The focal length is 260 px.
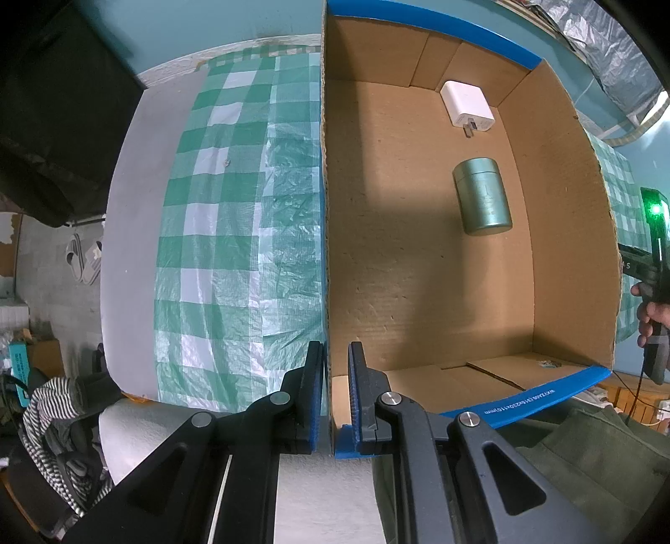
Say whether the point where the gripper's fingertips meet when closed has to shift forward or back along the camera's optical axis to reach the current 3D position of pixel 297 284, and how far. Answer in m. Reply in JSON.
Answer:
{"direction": "forward", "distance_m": 0.075}

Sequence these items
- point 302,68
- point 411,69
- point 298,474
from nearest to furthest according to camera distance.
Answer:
point 411,69, point 302,68, point 298,474

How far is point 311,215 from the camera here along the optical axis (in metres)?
0.209

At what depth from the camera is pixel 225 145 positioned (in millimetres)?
209

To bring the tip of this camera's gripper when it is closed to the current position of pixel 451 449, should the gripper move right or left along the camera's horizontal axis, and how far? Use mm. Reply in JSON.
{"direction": "right", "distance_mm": 38}

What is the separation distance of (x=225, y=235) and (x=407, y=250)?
15.5 cm

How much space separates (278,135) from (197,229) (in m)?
0.115

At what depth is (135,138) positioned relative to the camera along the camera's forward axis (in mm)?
206

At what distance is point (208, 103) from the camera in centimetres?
21.1

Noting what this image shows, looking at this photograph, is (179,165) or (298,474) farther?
(298,474)

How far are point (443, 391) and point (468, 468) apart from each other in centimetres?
11.6

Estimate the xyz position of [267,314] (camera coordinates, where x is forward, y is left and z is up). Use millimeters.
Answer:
(204, 53, -27)

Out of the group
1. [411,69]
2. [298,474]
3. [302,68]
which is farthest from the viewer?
[298,474]

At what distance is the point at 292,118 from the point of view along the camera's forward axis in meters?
0.213

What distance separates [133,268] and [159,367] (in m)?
0.102

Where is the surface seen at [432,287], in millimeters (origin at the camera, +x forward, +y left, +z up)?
(207, -85, -5)

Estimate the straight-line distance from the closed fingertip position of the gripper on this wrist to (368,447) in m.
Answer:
0.068

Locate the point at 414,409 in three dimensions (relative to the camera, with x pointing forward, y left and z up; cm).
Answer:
(7.1, -2.6, -4.0)

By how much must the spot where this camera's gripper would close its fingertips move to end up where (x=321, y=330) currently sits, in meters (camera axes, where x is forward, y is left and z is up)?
(0.074, 0.009, -0.005)

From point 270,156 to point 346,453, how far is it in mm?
231

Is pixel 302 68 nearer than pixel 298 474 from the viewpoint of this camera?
Yes

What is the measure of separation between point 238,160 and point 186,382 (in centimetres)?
21.2

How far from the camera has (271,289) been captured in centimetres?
20.5

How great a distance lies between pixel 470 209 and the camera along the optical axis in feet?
0.629

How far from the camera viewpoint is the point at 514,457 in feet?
0.149

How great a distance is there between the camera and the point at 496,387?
145 mm
